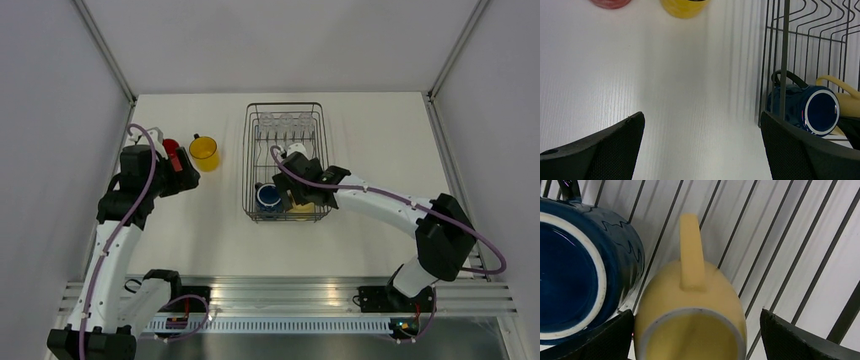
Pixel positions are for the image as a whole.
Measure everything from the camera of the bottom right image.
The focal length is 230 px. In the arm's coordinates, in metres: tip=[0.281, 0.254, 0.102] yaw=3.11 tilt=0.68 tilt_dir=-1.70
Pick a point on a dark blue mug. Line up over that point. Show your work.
Dark blue mug: at (561, 276)
Spot straight below the gripper: (695, 314)
Offset right in the picture ≈ -0.075 m
Offset up in the picture ≈ 0.030 m
Picture right, in the arm's axes = (cos(yaw), sin(yaw)) = (cos(3.11), sin(3.11)) = (-1.000, 0.032)
Picture up, in the arm's axes = (-sin(yaw), cos(yaw)) = (-0.032, -1.000)
Move = offset right × picture right + offset up × picture up = -0.075 × (-1.000, 0.032) + 0.030 × (-0.032, -1.000) = (0.074, -0.032) m
New position = tip + move = (0.281, 0.254) + (0.074, -0.032) = (0.355, 0.222) m
Length of the move = √(0.074² + (-0.032)²) = 0.081 m
Lined up to begin with (within 0.02 m)? 0.081 ≥ 0.02, so no
